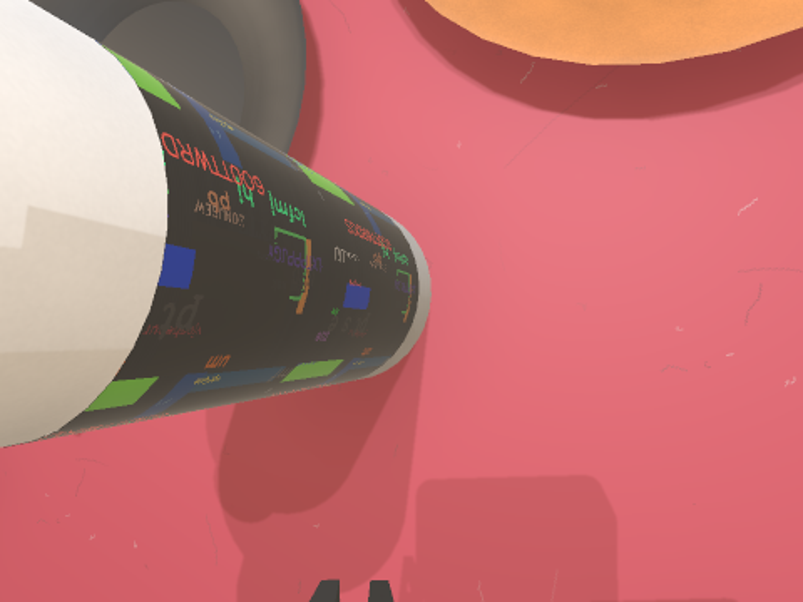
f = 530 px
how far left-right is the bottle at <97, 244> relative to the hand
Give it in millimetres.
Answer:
Maybe 27mm to the left.
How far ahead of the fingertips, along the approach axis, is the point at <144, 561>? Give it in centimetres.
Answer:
Still 11.1cm.
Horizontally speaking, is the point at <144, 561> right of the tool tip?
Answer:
no
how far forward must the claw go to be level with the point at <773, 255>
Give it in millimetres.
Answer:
73mm more.
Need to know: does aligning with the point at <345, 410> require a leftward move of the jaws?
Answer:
yes
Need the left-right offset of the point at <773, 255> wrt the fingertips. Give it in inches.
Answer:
Looks like 4.7in to the right.
